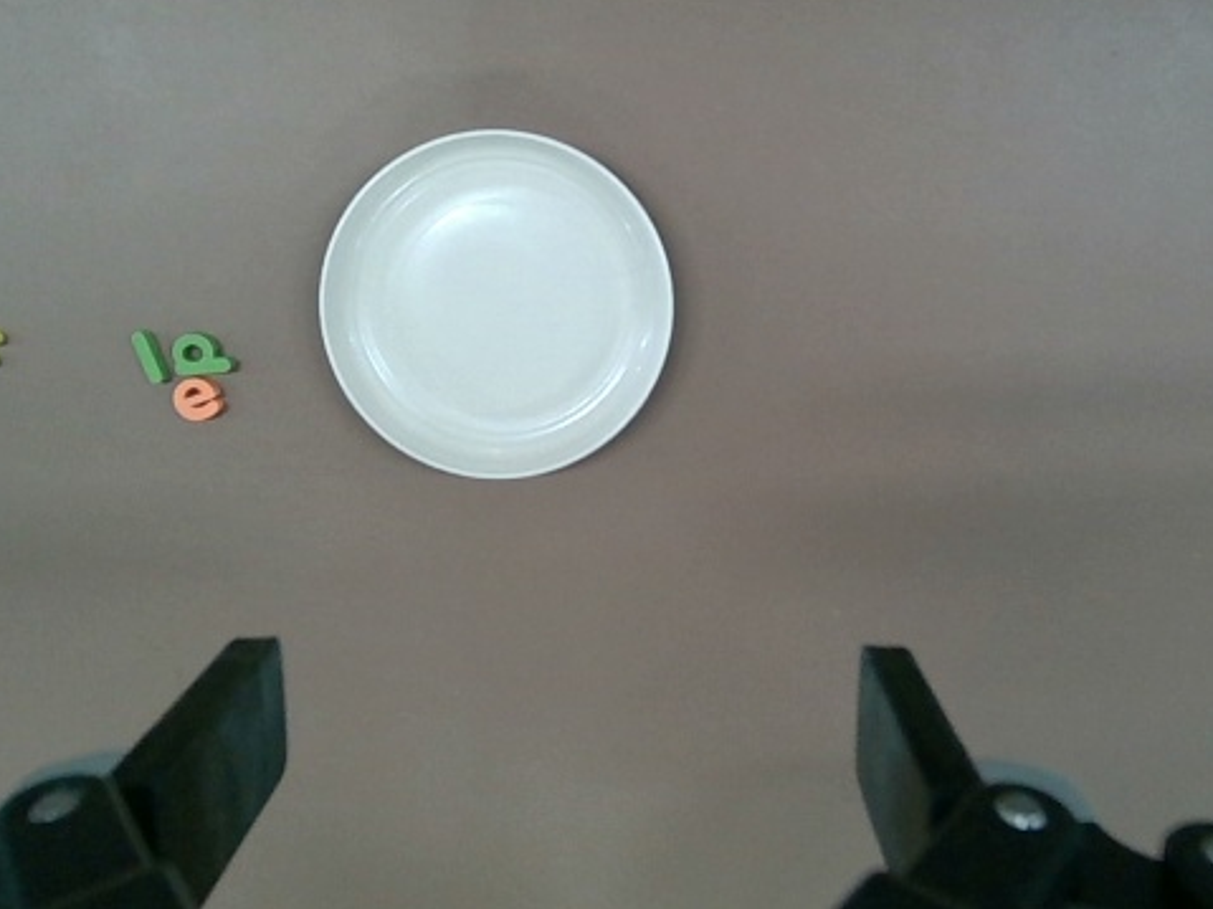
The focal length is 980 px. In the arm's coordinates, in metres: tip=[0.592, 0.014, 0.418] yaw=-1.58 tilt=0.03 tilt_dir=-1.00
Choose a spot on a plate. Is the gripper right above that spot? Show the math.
Plate: at (495, 294)
Spot straight below the gripper: (602, 341)
Error right in the picture ≈ -0.062 m
Error up in the picture ≈ 0.028 m
Picture right, in the arm's axes = (cos(yaw), sin(yaw)) = (cos(-1.58), sin(-1.58)) = (-0.009, -1.000)
Picture up, in the arm's axes = (-sin(yaw), cos(yaw)) = (1.000, -0.009)
Move = error right * picture right + error up * picture up = -0.062 * (-0.009, -1.000) + 0.028 * (1.000, -0.009) = (0.029, 0.062) m
Target = tip + move = (0.592, 0.014) + (0.029, 0.062) = (0.621, 0.076) m
Length of the move = sqrt(0.029^2 + 0.062^2) = 0.068 m
Lined up (within 0.02 m)? 0.068 >= 0.02, so no
